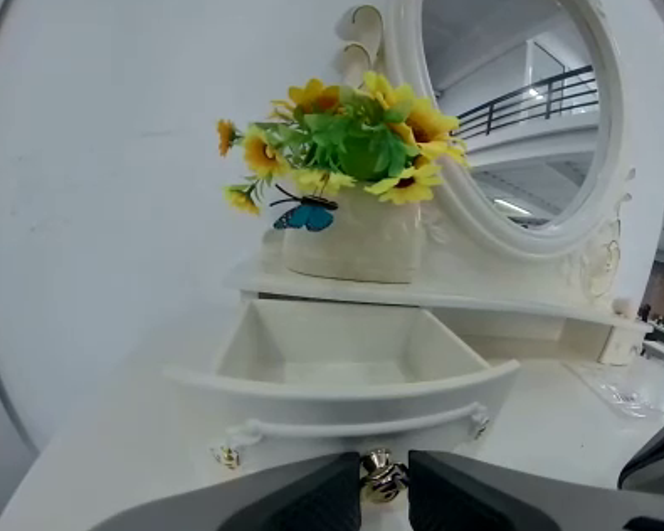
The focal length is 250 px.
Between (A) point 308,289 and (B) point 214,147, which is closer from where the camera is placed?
(A) point 308,289

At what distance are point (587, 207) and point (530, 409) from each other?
0.431 metres

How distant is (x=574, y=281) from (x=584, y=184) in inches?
8.27

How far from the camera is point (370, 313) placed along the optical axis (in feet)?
0.605

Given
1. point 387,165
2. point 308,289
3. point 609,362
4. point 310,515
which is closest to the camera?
point 310,515

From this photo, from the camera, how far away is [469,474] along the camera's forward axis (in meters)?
0.057

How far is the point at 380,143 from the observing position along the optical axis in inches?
5.45

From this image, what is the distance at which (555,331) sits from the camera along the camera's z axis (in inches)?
14.11

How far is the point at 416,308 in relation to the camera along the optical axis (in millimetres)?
190

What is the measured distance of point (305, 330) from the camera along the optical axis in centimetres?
17.7

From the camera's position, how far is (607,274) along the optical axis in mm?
347

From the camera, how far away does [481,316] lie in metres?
0.346

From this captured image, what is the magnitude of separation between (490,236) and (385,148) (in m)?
0.261

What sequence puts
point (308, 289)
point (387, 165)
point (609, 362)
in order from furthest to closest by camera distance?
point (609, 362) → point (308, 289) → point (387, 165)

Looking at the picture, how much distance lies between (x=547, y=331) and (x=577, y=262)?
0.149m

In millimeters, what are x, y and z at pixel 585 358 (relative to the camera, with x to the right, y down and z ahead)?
(434, 139, 278)

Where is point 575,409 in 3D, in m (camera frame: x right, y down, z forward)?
(0.251, 0.139, 0.156)

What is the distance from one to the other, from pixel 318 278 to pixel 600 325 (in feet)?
1.598

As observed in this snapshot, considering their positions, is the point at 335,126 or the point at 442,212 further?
the point at 442,212

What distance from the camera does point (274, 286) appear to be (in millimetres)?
181

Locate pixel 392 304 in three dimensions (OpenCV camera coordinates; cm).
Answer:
(4.6, 3.0, 19.0)

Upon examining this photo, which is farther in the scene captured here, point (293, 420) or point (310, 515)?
point (293, 420)

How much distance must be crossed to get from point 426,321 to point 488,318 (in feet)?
0.815
